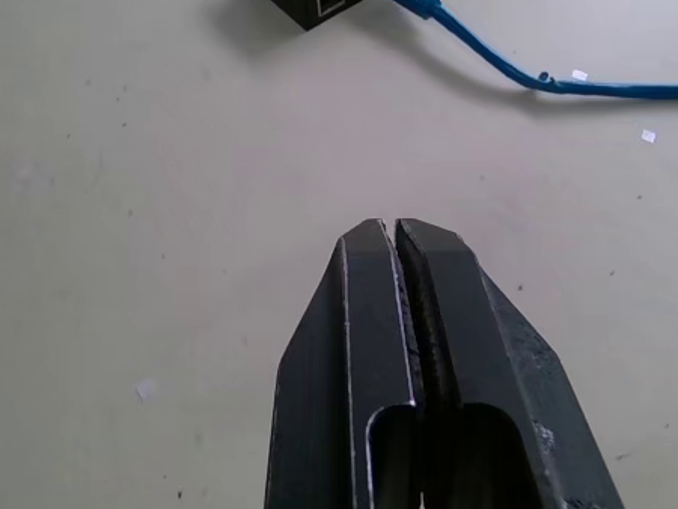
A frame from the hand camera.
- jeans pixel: Jeans not visible.
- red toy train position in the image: No red toy train in view.
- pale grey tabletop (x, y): (89, 310)
